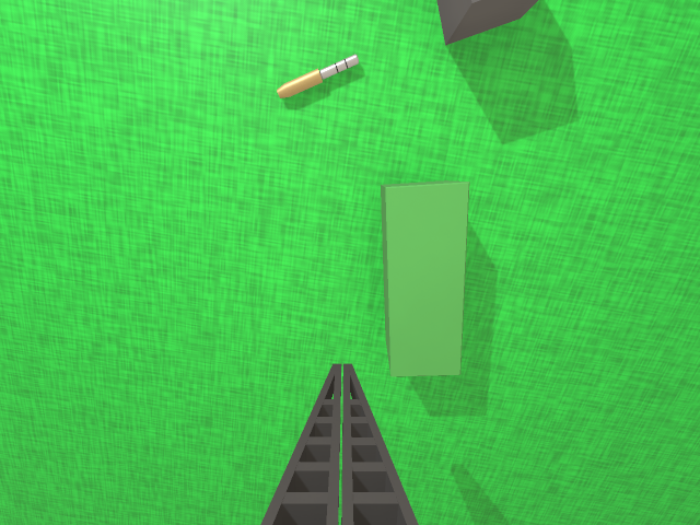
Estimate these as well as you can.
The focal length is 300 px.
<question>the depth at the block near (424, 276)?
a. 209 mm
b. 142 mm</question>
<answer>a</answer>
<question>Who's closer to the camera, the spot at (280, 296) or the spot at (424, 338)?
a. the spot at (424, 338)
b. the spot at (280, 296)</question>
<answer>a</answer>
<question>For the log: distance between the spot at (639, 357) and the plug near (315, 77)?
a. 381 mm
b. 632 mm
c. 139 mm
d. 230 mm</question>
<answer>a</answer>
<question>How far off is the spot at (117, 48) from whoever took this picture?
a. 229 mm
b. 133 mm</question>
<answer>a</answer>
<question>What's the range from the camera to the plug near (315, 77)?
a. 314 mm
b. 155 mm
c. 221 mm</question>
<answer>c</answer>
